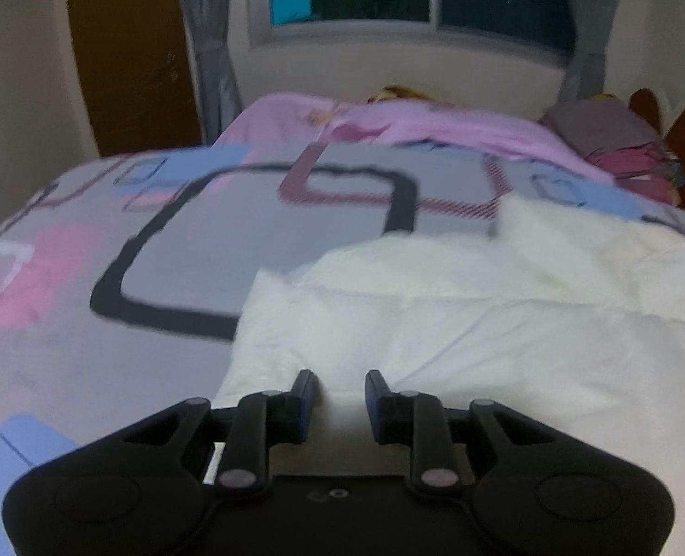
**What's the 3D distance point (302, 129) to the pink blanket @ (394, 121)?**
It's about 30.9 centimeters.

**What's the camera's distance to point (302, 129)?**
That's 79.0 centimeters.

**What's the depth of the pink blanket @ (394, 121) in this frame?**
It's about 56.1 centimeters away.

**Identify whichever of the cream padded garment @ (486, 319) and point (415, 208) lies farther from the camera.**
That's point (415, 208).

